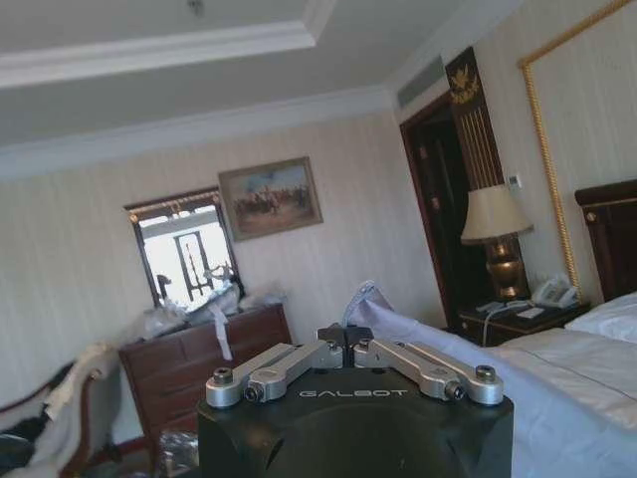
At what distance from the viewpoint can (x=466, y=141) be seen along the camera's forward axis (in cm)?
290.5

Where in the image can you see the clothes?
(370,301)

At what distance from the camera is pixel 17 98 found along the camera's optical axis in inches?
88.34

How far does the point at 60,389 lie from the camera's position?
2.419 meters

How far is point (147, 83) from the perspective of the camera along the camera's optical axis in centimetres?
247.3

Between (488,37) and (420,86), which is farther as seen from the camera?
(420,86)

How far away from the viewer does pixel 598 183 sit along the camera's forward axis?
203.2 centimetres

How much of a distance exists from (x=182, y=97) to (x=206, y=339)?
5.780 ft

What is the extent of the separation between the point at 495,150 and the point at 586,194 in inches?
30.21

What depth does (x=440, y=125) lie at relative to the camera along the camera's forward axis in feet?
11.829

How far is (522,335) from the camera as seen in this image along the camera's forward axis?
2022 millimetres

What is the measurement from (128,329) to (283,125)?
2096 millimetres

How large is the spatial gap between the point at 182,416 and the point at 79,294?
4.172 ft

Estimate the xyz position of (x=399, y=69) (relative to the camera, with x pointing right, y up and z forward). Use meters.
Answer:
(0.696, 1.532, 3.431)

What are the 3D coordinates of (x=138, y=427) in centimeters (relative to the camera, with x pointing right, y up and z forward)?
(-145.8, -147.8, 313.1)

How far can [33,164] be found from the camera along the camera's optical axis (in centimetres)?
299.7

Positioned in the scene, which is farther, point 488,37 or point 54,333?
point 54,333
